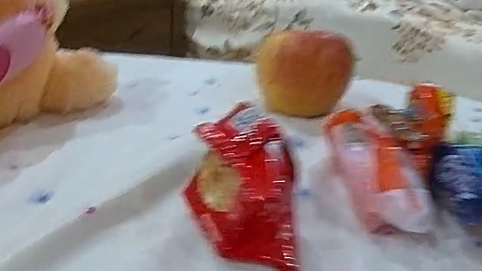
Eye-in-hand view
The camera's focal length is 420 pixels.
Suppose wrapping paper unrolled sideways across the frame reached the orange-white wrapper at (376, 180) first and the blue wrapper at (474, 180) second. Which edge, right or left, did it start at?
=> Left
With image x growing to the right, if the target is the blue wrapper at (474, 180) and the gripper is at the orange-white wrapper at (376, 180), is the error (target x minus gripper x) positive or negative?
=> Positive
In pixel coordinates where y counts downward from the top row, which of the blue wrapper at (474, 180) or the apple has the smaller y value?
=> The apple
Suppose the blue wrapper at (474, 180) and the apple were shifted, keeping their distances from the camera, so it looked straight through both. Which would be at the back, the apple or the blue wrapper at (474, 180)?
=> The apple
Suppose both were swapped for identical balls at the same spots. Which ball would appear tinier, the apple or the blue wrapper at (474, 180)?
=> The apple
